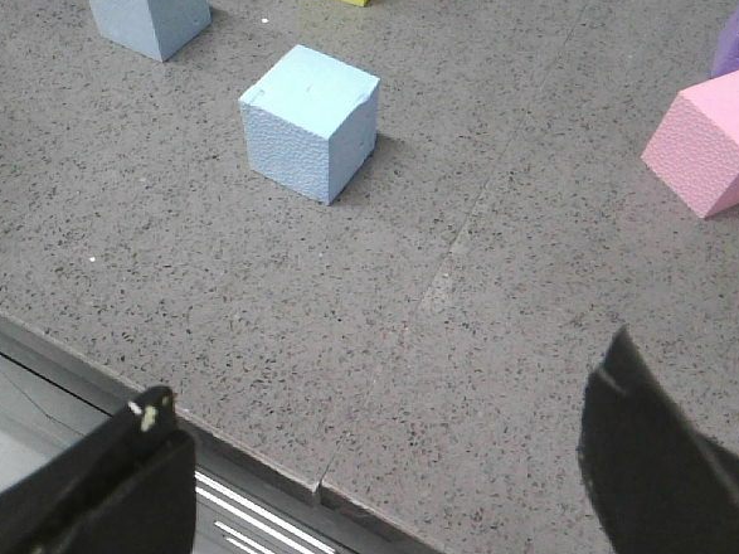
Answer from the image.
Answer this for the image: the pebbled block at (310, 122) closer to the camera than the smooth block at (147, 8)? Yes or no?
yes
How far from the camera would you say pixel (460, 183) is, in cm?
Roughly 40.6 cm.
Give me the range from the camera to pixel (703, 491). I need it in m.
Roughly 0.078 m from the viewpoint.
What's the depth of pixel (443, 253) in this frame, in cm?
The depth is 37.4 cm.
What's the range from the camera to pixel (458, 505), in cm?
I'd estimate 29.7 cm.
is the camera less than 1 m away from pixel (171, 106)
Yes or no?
yes
